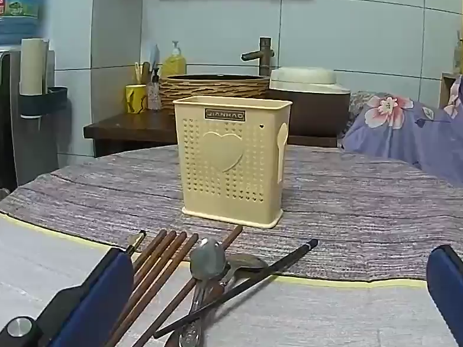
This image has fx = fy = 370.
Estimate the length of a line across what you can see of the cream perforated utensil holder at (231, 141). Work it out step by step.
Physical size ≈ 13.9 cm
Edges: (178, 157), (284, 164)
Apparent size = √((284 - 178)² + (164 - 157)²) = 106 px
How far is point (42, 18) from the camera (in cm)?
103.9
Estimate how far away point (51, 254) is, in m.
0.346
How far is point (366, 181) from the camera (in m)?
0.646
